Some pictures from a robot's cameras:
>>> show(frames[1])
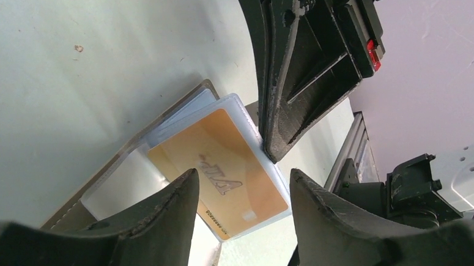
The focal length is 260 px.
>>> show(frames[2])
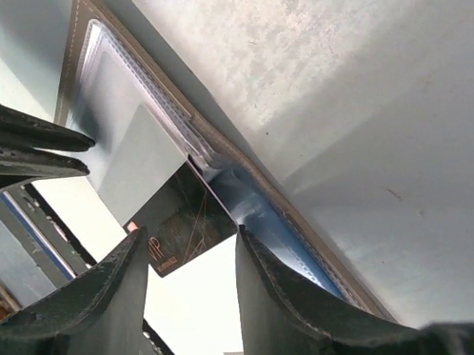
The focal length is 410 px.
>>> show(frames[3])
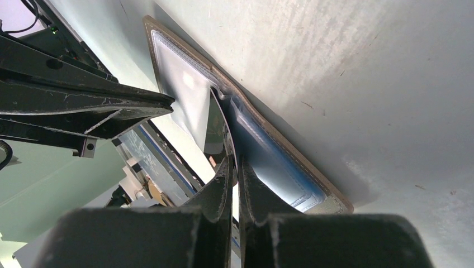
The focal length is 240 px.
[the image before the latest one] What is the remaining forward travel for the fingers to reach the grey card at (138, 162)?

31 mm

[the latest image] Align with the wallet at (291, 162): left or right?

right

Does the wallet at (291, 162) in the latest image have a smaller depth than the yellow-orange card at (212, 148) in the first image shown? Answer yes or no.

yes

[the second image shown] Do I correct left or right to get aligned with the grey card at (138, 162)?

left

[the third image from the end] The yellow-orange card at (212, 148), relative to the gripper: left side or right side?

left

